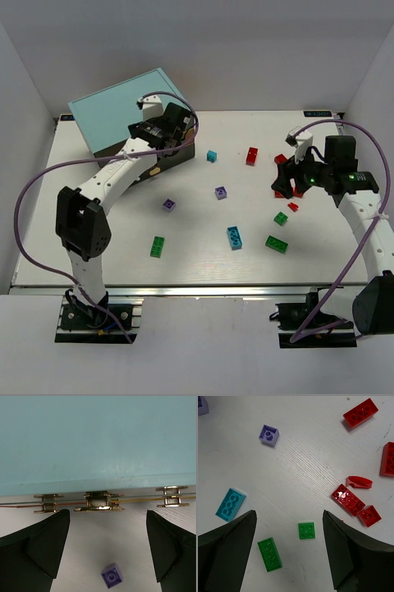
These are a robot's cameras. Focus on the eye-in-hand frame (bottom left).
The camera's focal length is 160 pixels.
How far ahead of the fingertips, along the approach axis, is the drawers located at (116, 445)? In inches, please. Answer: 0.4
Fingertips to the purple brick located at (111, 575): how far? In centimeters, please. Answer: 20.9
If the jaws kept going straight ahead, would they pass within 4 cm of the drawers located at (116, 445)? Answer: no
